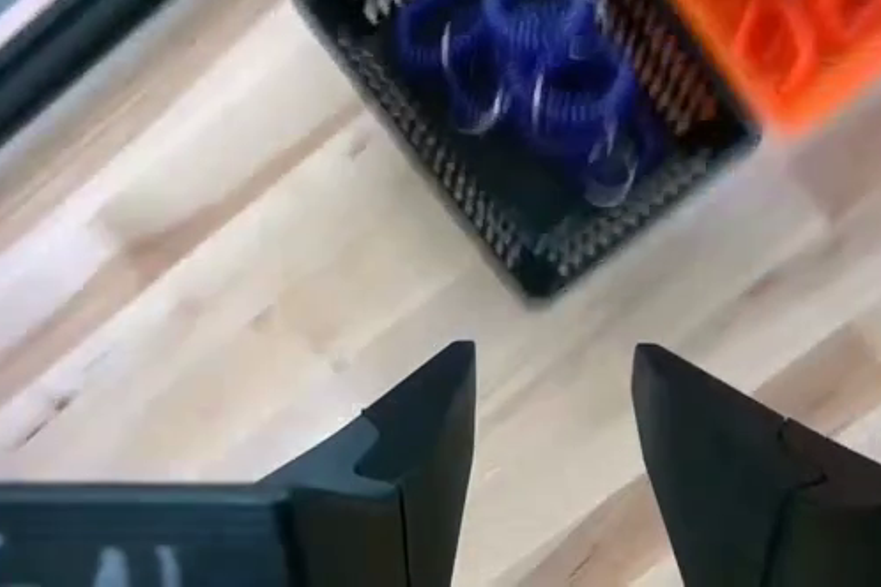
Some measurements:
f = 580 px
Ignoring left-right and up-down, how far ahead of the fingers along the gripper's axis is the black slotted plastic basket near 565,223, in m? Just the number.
0.161

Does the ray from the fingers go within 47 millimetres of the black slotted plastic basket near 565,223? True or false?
true

